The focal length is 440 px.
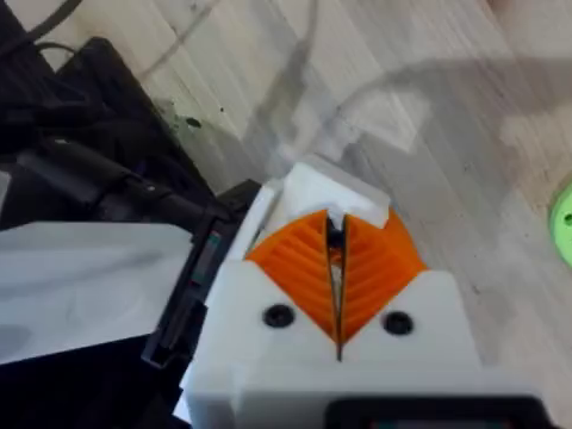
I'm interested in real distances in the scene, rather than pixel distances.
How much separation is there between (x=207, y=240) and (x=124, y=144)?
0.173 meters

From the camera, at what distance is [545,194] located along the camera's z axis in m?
0.338

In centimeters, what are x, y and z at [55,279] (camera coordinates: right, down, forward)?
(-9.1, 2.6, 18.2)

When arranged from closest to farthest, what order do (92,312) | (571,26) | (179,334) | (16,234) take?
1. (16,234)
2. (92,312)
3. (179,334)
4. (571,26)

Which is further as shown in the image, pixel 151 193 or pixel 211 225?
pixel 151 193

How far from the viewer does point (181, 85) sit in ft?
1.347

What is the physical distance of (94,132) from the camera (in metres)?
0.317

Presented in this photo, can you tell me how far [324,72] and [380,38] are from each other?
5.3 centimetres

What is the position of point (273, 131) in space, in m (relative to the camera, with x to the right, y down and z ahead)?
(-0.011, -0.075, 0.395)

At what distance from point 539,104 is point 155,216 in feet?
0.956

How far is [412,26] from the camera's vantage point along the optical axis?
0.335m

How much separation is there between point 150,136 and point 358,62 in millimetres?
195

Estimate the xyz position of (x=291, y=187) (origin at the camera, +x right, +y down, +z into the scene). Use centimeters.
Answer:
(0.3, -1.3, 21.5)

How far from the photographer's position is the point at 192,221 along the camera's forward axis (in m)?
0.236

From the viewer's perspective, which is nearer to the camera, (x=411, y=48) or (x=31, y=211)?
(x=31, y=211)

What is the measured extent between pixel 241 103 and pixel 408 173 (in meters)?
0.162

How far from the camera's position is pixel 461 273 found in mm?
377

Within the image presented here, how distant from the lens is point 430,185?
14.35 inches

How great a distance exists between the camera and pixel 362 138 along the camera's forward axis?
37.2 centimetres

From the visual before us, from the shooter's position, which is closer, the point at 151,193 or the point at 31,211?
the point at 31,211

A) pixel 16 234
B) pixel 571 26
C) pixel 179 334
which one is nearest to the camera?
pixel 16 234

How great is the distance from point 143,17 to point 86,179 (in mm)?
229

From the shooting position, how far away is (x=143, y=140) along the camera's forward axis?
15.28 inches
